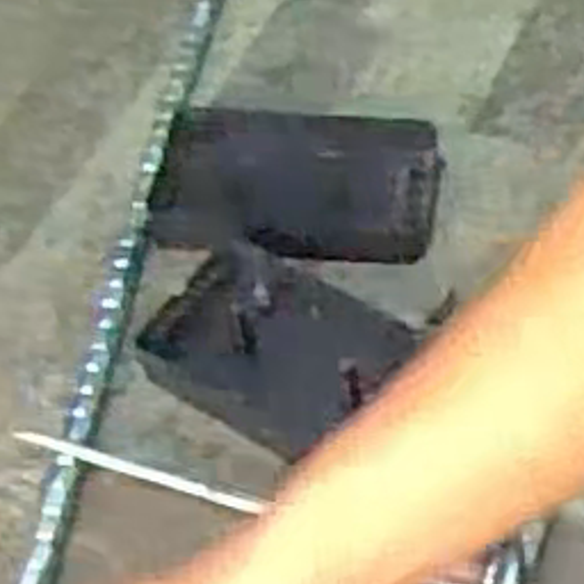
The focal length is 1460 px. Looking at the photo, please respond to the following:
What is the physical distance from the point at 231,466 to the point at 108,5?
38.9cm

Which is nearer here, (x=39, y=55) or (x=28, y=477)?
(x=28, y=477)

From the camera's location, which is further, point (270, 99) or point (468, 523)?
point (270, 99)

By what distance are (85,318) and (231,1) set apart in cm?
29.3

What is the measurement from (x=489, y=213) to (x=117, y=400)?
24.1 centimetres

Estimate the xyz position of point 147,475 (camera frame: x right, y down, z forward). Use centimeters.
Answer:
(-7.3, 9.3, 74.6)

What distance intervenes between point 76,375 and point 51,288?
0.068m

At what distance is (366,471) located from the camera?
417 mm

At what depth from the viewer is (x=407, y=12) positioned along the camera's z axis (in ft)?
3.215

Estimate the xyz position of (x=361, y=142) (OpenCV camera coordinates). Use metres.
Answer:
(0.042, -0.090, 0.877)

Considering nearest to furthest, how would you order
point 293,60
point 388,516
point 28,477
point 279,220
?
point 388,516 → point 28,477 → point 279,220 → point 293,60

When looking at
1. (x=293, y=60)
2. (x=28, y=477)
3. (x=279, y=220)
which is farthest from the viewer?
(x=293, y=60)

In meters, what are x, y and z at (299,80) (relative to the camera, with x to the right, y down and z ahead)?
(0.005, -0.135, 0.934)

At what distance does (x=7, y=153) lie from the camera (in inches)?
36.46

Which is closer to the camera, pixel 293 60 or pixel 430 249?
pixel 430 249

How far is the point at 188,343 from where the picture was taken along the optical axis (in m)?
0.788

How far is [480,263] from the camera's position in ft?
2.689

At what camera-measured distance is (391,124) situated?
884 millimetres

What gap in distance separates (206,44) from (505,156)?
0.763 feet

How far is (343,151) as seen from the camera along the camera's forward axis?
87.4cm

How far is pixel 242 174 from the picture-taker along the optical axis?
0.864m

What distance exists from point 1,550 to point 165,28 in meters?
0.403

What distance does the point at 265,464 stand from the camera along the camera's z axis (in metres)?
0.753
